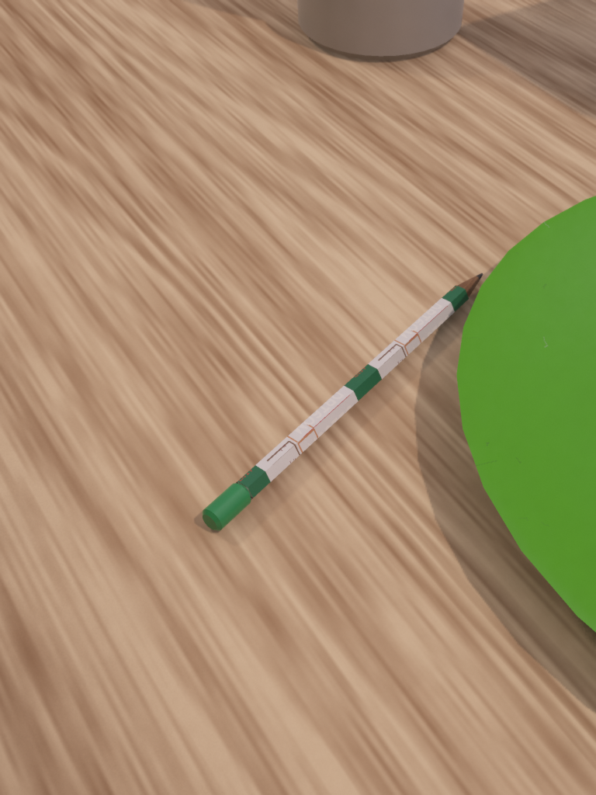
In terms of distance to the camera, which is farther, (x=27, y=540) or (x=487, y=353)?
(x=487, y=353)

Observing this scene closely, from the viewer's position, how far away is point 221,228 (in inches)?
14.68

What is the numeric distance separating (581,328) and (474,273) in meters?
0.050

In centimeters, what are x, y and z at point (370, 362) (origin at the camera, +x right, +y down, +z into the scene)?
(2.2, -1.0, 31.2)

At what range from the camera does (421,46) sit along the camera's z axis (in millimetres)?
458

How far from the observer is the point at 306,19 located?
467 millimetres

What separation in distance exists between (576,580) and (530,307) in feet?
0.338

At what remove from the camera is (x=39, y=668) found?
24.7cm

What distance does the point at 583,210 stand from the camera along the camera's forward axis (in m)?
0.345

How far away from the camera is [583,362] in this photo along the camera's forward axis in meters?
0.307

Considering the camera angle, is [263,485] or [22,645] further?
[263,485]

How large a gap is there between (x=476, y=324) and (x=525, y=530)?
77mm

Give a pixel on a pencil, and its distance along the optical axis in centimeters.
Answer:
(333,409), 29.8 centimeters

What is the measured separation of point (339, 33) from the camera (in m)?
0.455

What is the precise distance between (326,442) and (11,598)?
9.7 centimetres

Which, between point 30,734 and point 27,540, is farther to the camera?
point 27,540

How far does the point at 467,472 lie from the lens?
0.289 metres

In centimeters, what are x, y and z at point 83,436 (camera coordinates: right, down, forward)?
(-6.3, 1.1, 30.1)
